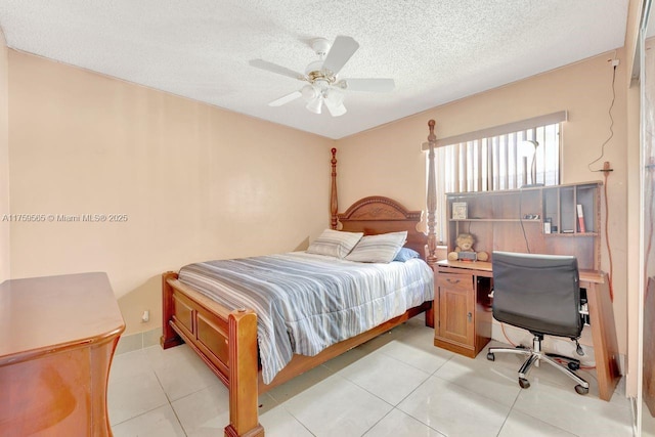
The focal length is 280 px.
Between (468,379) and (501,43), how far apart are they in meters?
2.53

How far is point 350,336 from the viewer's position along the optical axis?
2156 mm

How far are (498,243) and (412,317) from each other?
4.07 ft

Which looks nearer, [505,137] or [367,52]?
[367,52]

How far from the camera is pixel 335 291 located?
2.13 meters

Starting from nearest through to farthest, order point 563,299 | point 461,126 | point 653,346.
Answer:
point 653,346 < point 563,299 < point 461,126

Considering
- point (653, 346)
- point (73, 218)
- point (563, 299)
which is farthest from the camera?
point (73, 218)

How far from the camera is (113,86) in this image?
2598 mm

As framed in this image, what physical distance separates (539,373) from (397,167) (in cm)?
252

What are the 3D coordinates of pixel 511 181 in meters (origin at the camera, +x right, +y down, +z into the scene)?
(1.78, -0.36, 2.73)

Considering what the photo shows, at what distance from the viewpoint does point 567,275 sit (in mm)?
1886

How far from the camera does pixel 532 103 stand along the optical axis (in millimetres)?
2598

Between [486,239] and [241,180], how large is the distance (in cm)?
285

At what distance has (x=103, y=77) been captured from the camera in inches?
100

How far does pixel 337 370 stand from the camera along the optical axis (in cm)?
231

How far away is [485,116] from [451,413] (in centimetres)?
268

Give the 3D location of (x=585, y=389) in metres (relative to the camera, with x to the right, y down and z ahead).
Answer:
(1.75, 1.16, 1.92)

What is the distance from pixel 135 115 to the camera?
2723 millimetres

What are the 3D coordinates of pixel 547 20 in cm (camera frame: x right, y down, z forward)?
(145, -130, 187)

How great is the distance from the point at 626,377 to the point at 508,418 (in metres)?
1.00

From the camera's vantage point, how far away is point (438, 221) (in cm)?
336

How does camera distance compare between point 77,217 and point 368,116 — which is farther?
point 368,116
